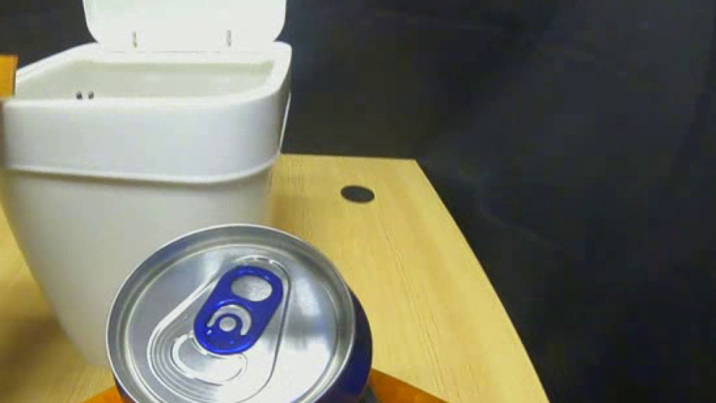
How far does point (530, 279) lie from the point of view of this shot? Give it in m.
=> 0.72
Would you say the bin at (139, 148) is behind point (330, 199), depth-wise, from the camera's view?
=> nope
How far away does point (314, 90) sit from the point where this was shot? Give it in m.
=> 0.64
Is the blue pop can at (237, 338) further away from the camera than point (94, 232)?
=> nope
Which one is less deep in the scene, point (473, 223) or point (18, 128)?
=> point (18, 128)
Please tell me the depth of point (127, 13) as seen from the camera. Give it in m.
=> 0.29
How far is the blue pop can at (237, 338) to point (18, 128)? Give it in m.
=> 0.18
